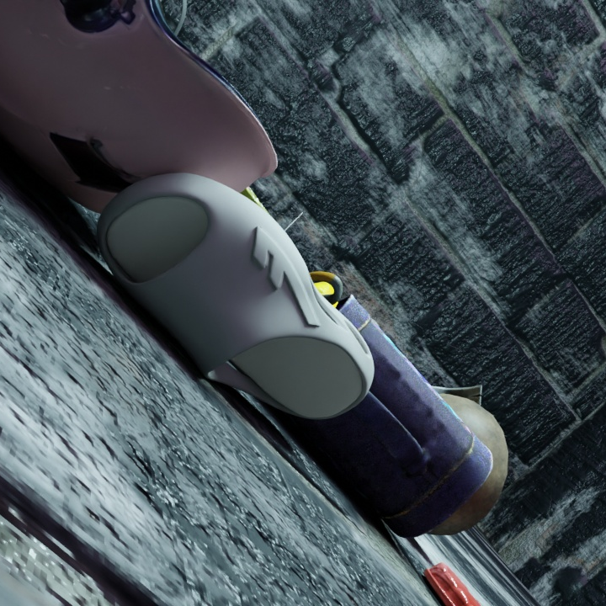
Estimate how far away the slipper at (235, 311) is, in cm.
54.8
